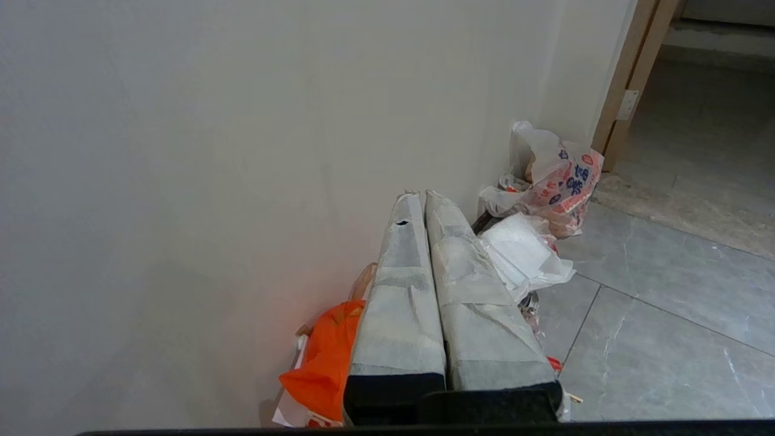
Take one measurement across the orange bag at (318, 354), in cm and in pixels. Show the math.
Actual size ≈ 14.9 cm
Edges: (308, 409), (327, 310)
Size in pixels = √((327 - 308)² + (409 - 310)²) = 101 px
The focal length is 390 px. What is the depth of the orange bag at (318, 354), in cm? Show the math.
Depth = focal length · actual size / size in pixels = 390 · 14.9 / 101 = 57.5 cm
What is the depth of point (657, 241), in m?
1.155
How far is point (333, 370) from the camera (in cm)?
52.1
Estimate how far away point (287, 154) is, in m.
0.482
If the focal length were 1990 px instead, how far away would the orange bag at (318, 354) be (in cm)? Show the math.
Depth = focal length · actual size / size in pixels = 1990 · 14.9 / 101 = 293.6 cm
